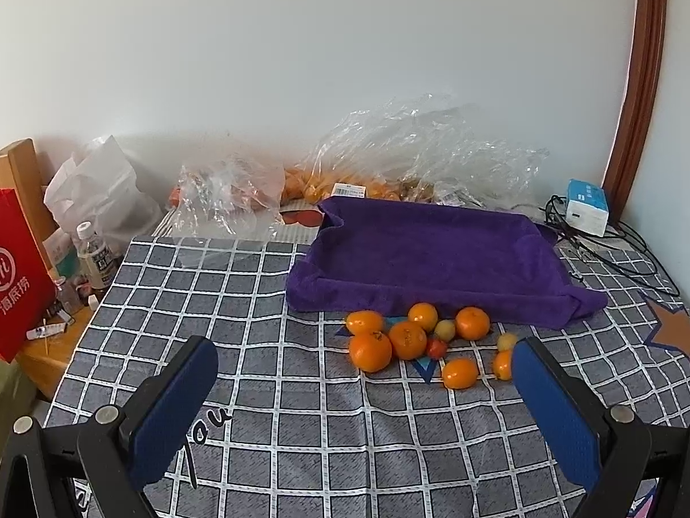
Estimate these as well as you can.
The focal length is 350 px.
Input: Along the camera's depth axis, is the purple towel at pixel column 378, row 255 farther or closer than the large orange at pixel column 369, row 350? Answer in JSON.
Output: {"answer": "farther"}
Input: In terms of width, is the large orange at pixel column 369, row 350 smaller than 3.6 in? Answer in JSON.
Output: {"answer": true}
Input: in the picture, is the large orange at pixel column 369, row 350 down or up relative to the purple towel at pixel column 378, row 255? Answer in JSON.
Output: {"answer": "down"}
